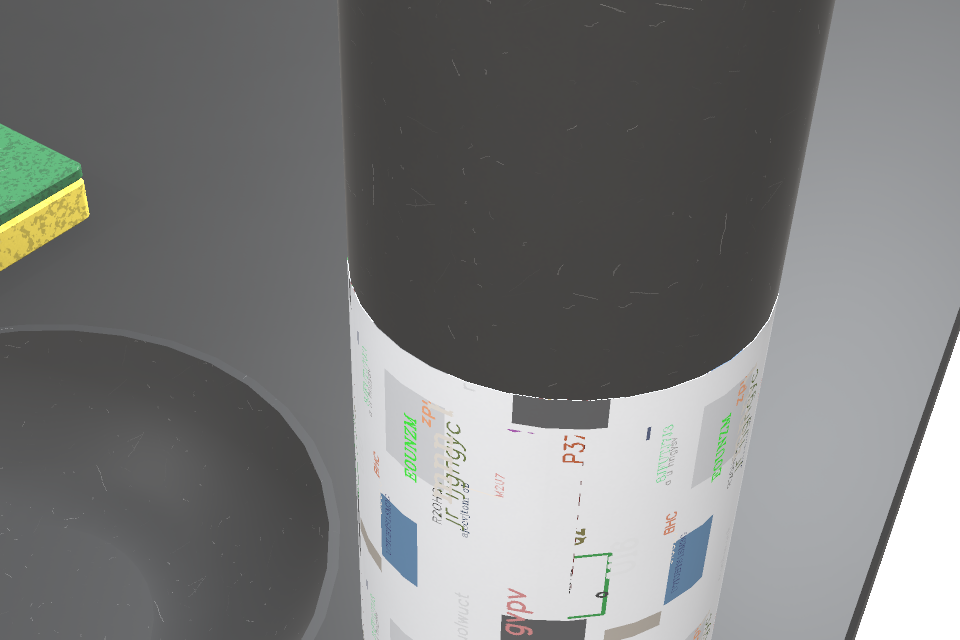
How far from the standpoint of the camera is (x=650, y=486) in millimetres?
290

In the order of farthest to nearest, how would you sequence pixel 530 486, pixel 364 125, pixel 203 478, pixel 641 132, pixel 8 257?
pixel 8 257 > pixel 203 478 > pixel 530 486 > pixel 364 125 > pixel 641 132

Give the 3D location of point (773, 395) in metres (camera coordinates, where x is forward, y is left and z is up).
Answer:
(0.504, -0.099, -0.026)

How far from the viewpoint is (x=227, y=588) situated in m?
0.422

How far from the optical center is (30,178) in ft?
1.799

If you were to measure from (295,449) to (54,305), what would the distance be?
0.488 ft

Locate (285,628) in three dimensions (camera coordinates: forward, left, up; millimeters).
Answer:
(392, 51, -81)

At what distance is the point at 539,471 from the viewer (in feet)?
0.929

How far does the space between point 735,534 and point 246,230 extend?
0.741 feet

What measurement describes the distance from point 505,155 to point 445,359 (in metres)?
0.049

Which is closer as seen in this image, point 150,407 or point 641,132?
point 641,132

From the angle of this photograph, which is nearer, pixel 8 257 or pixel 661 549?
pixel 661 549

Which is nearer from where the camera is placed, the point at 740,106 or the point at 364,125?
the point at 740,106

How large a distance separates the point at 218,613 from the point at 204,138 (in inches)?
10.19

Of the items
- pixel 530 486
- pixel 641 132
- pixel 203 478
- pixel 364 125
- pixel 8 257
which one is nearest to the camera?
pixel 641 132

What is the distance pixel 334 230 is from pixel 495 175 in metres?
0.333

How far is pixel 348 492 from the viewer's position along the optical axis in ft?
1.524

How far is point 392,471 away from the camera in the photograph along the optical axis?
30.6 centimetres

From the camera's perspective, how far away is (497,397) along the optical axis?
0.898 ft

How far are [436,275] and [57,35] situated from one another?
47.4cm

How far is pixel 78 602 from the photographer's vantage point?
0.423 metres

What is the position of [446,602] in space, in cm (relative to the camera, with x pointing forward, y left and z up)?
(31.7, 0.7, -6.0)

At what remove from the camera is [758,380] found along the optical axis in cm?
30.3
